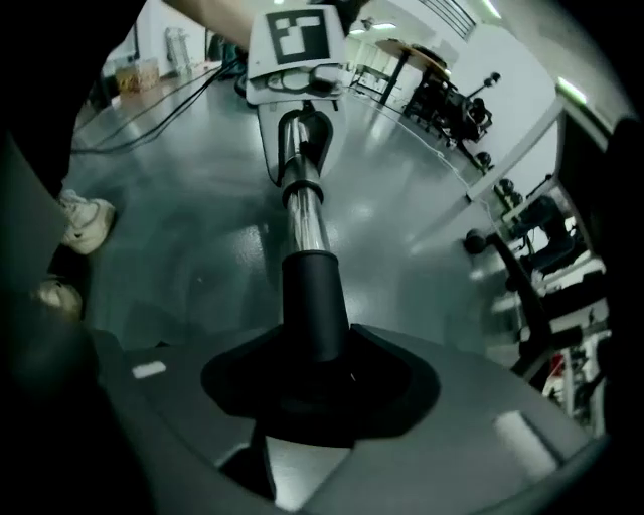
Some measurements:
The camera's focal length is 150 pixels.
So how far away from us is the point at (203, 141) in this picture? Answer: 0.251 metres
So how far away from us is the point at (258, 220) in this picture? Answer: 0.210 metres
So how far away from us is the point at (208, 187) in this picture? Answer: 0.209 metres
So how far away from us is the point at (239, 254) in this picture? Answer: 0.184 metres
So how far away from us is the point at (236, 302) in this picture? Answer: 0.160 metres
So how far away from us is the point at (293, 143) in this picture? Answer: 0.165 metres
